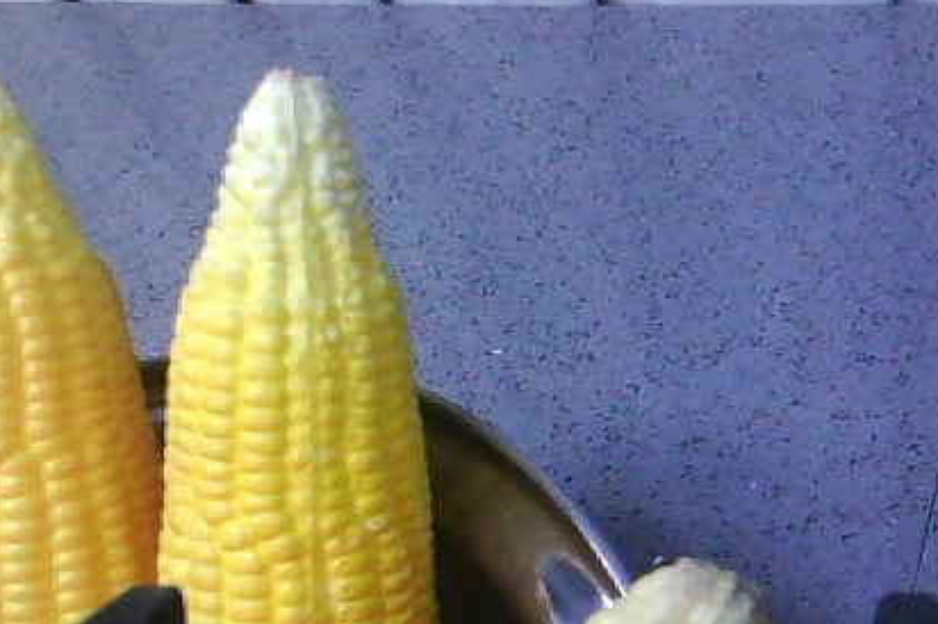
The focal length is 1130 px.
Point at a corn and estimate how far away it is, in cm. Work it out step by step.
Position in the image: (294, 534)
Edges: (164, 523), (428, 519)
Size in the image = sqrt((428 - 164)^2 + (523 - 519)^2) = 264 px
Actual size: about 4.4 cm
Depth = focal length * actual size / size in the image = 1130 * 4.4 / 264 = 18.8 cm
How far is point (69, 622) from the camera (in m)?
0.209
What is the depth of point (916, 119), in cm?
41.8
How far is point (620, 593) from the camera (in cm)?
18.1
